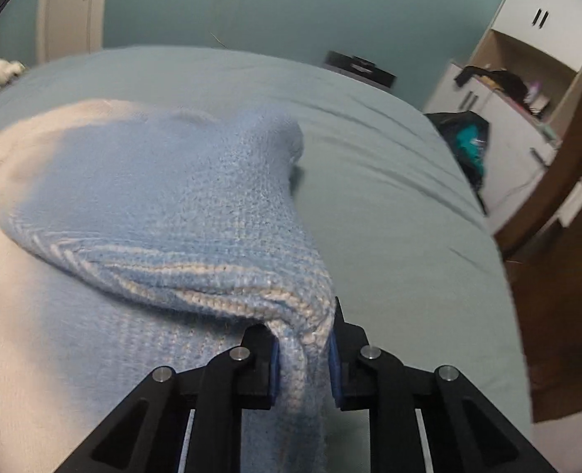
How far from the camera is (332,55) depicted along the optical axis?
3.942 ft

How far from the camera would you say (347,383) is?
0.220 feet

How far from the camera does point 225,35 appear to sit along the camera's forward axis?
3.680ft

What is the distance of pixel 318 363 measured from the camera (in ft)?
0.311

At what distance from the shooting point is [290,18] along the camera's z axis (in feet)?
3.415

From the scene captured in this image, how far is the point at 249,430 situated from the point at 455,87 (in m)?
1.910

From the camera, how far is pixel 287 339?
9.4 cm

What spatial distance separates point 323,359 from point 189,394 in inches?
2.16

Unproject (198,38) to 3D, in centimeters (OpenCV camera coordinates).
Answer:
(-56.7, -117.1, 111.2)

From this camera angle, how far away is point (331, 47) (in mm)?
1187

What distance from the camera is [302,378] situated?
0.089 m

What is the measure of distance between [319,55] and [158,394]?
64.41 inches

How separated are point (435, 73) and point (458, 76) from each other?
0.159 m

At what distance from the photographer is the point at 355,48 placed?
1.177 metres

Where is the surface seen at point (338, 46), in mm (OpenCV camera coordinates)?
(262, -1108, 1176)

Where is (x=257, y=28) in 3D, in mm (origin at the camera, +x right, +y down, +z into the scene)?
(-208, -1179, 1093)

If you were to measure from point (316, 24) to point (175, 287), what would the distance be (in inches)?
61.38
